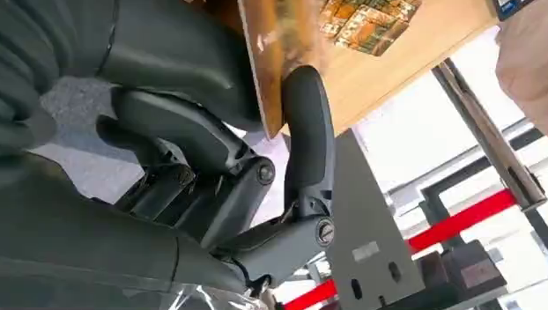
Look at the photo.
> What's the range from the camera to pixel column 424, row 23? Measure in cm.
Roughly 44.4 cm.
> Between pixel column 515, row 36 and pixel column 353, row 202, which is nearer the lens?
Pixel column 515, row 36 is in front.
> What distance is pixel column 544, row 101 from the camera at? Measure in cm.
Looks like 68.3 cm.
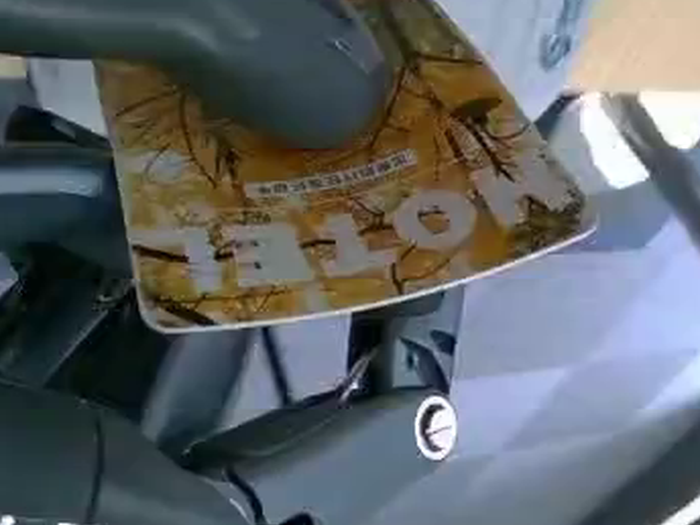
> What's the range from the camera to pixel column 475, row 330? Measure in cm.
Roughly 190.8 cm.
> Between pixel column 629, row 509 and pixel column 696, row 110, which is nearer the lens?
Pixel column 696, row 110 is in front.
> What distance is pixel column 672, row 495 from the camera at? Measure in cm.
Looks like 313.2 cm.
